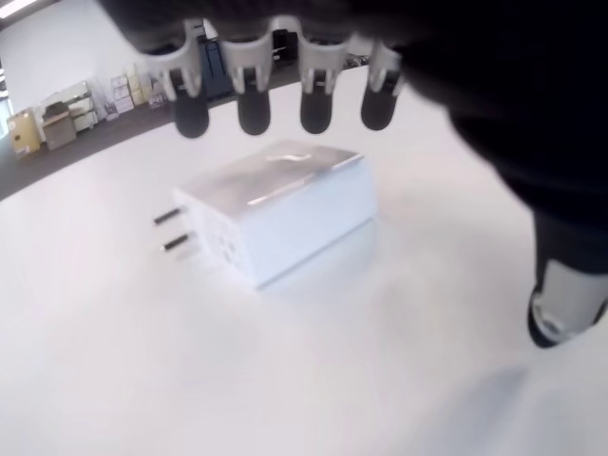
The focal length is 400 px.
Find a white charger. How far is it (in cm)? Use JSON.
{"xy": [276, 219], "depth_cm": 12.7}
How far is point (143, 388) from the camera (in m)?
0.104
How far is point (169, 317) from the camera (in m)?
0.132
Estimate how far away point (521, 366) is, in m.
0.086
